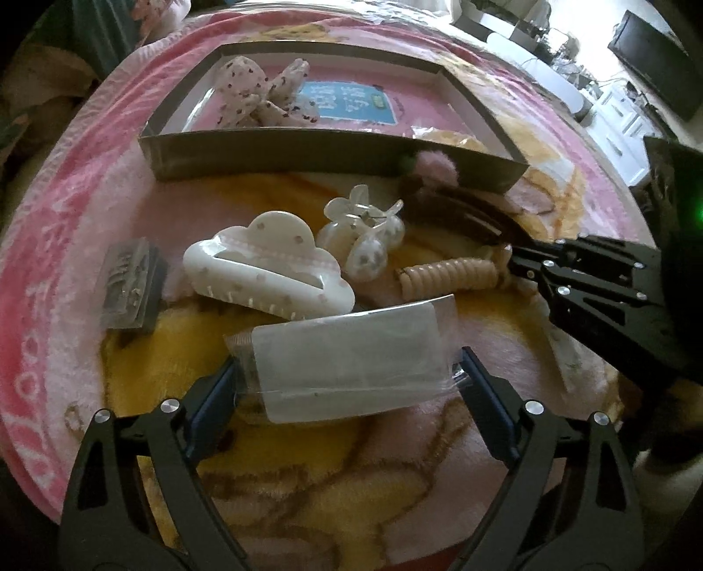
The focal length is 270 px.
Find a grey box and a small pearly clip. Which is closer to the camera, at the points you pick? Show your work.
Grey box: at (334, 154), depth ≈ 16.2 cm
Small pearly clip: at (364, 237), depth ≈ 12.6 cm
Compare the depths: 12.6 < 16.2
Closer: small pearly clip
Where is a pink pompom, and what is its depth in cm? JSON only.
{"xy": [435, 167], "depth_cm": 15.2}
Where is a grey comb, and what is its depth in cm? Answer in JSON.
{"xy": [129, 286], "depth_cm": 9.6}
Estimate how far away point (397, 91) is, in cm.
26.3
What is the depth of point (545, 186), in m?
0.251
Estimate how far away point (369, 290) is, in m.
0.137
